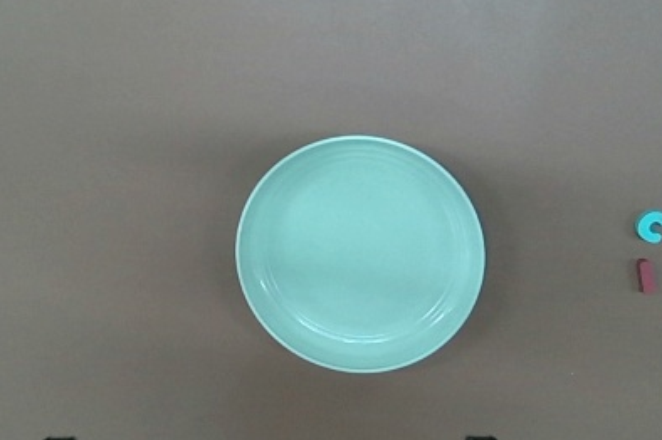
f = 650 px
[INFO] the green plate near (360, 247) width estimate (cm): 19.7
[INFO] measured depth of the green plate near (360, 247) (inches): 21.1
